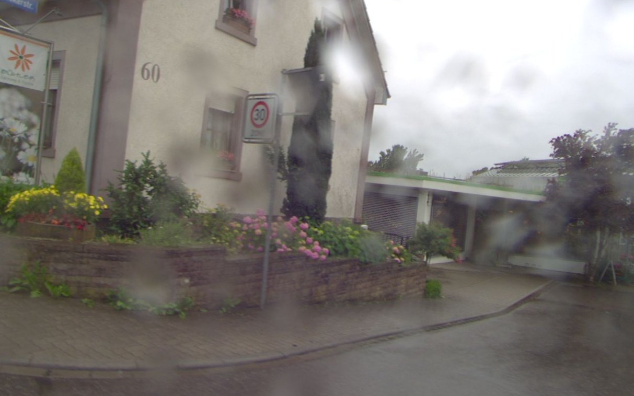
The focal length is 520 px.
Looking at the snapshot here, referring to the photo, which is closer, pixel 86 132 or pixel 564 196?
pixel 86 132

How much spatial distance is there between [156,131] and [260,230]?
2.54 metres

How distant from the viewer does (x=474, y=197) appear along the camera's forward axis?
25686 mm

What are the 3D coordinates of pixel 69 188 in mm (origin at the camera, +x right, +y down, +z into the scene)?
(-3208, -117, 6644)

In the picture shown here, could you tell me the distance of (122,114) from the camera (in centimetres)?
835

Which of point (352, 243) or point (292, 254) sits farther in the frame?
point (352, 243)

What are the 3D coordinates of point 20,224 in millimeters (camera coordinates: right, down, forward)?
(-3550, 305, 6138)

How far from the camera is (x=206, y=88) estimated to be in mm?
9941

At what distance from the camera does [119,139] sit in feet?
27.4

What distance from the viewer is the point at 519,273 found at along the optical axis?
23560mm

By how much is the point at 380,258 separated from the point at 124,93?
5.99 metres

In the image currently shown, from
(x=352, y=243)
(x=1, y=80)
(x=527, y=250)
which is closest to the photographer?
(x=1, y=80)

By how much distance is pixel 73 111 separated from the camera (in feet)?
28.6

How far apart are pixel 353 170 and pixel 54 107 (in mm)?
8291

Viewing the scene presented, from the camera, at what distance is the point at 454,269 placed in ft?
70.1

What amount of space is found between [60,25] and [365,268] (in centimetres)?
707

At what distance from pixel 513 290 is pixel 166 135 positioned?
44.2ft

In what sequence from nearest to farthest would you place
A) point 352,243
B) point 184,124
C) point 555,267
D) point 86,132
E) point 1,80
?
point 1,80
point 86,132
point 184,124
point 352,243
point 555,267

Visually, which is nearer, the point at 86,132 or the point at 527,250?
the point at 86,132

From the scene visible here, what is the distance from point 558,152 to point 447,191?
19.7 feet

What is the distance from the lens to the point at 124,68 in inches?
326

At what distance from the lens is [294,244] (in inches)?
367

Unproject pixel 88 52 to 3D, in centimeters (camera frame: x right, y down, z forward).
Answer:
(-384, -235, 855)
